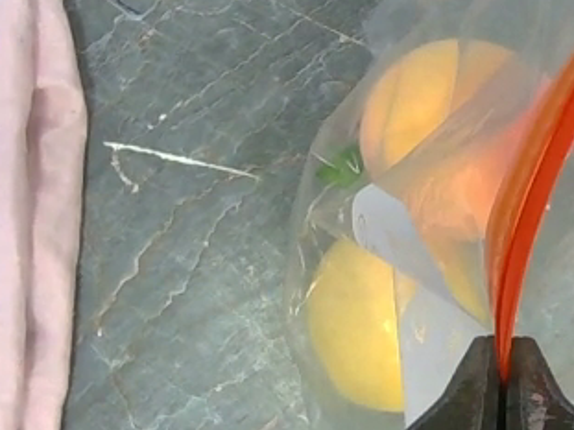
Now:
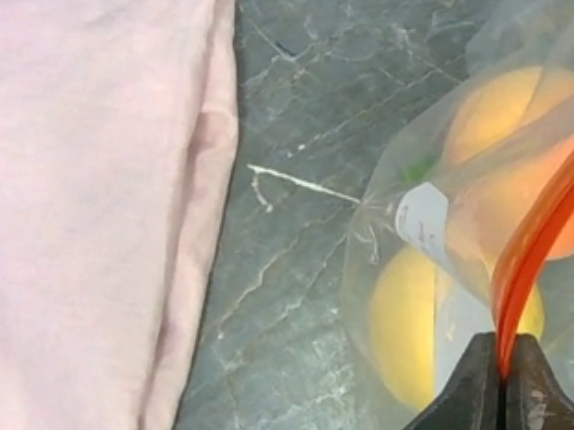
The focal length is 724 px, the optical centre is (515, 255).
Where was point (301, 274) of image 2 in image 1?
[182, 256]
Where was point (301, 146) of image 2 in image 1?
[162, 116]
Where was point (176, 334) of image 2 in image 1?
[46, 338]
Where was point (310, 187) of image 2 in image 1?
[179, 160]
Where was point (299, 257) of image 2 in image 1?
[177, 238]
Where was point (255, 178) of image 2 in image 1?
[114, 156]
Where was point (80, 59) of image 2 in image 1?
out of view
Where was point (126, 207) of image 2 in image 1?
out of view
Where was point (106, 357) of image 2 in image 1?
out of view
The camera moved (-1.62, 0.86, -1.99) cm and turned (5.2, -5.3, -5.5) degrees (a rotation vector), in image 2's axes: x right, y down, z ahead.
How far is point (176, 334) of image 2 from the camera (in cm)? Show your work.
Match in image 1: (46, 338)
Lens distortion: too large to triangulate
Estimated depth ≈ 35.0 cm
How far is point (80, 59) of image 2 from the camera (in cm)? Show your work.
Match in image 1: out of view, so can't triangulate
Estimated depth ≈ 32.5 cm
